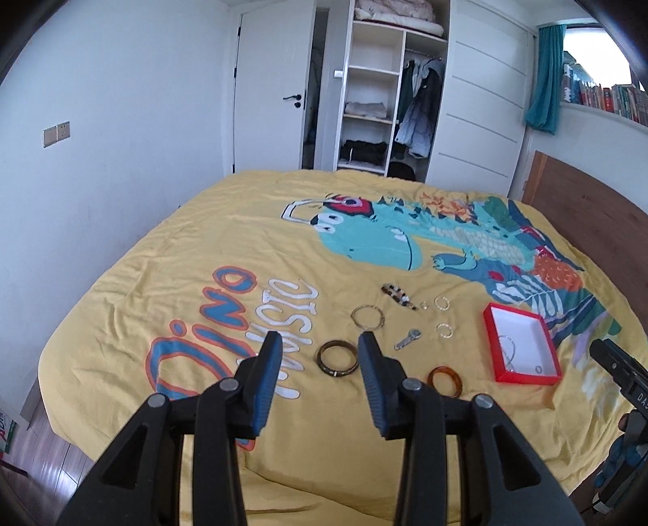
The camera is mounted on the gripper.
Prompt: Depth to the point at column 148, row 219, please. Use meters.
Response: 1.39 meters

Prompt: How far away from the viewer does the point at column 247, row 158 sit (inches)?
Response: 84 inches

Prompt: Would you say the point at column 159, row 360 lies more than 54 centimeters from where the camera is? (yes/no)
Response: no

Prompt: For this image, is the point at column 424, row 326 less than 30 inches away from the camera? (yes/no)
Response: yes

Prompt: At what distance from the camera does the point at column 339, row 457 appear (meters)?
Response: 0.27 meters

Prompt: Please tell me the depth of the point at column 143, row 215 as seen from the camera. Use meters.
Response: 1.33 meters

